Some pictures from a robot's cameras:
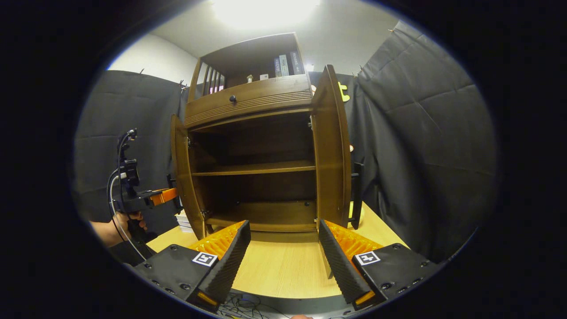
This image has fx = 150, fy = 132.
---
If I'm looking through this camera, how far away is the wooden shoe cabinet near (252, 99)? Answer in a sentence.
Its depth is about 46.3 cm.

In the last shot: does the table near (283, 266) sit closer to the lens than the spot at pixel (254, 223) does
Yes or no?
yes

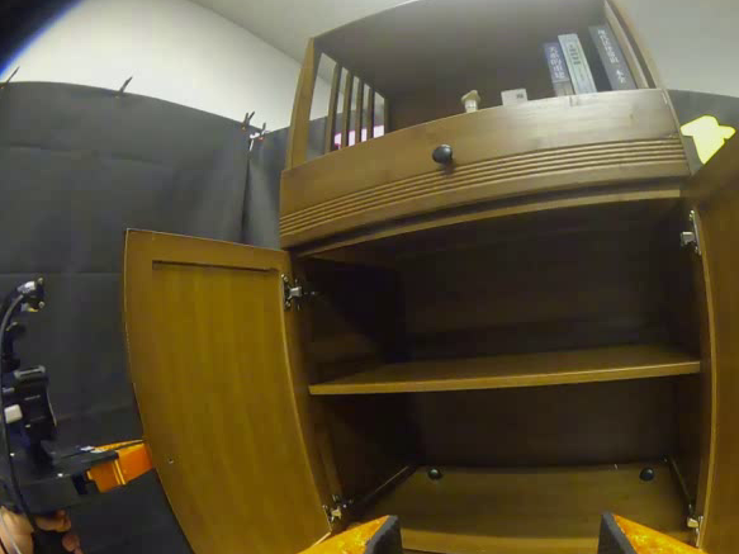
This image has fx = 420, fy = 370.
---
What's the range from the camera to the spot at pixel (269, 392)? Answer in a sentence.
I'd estimate 53.1 cm.

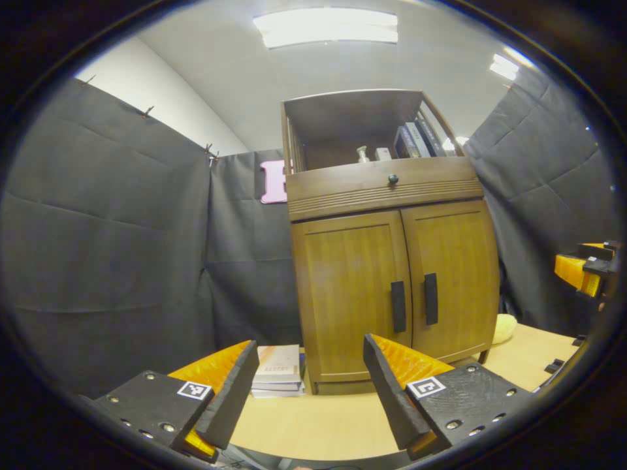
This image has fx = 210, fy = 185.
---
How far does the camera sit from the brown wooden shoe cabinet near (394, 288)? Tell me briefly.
49.5 cm, roughly.

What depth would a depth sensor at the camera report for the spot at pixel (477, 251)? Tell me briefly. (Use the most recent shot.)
47.0 cm, roughly.

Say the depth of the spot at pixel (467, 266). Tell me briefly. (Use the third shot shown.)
Estimated at 47.0 cm.

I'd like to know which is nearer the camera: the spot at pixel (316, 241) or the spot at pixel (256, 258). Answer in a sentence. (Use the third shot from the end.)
The spot at pixel (256, 258) is closer.

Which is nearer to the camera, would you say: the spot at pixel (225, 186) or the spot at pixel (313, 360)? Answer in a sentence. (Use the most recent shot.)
Pretty sure it's the spot at pixel (313, 360).

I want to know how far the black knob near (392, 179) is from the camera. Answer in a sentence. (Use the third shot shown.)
That's 53.4 cm.

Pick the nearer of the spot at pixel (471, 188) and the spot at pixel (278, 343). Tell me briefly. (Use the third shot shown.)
The spot at pixel (471, 188), by the look of it.

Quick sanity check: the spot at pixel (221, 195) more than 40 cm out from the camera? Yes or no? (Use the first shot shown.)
yes

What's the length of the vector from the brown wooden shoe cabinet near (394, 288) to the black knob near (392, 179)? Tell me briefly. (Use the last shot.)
roughly 33.4 cm

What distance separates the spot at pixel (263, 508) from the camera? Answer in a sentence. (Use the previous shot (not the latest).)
It's roughly 46.7 cm from the lens.

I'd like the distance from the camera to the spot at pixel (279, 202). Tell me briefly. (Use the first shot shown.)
Roughly 87.2 cm from the viewpoint.

